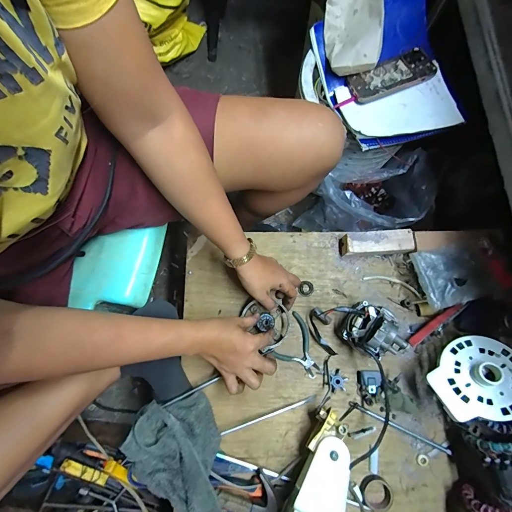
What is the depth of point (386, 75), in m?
0.604
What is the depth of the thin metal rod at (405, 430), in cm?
49.9
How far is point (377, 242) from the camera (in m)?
0.536
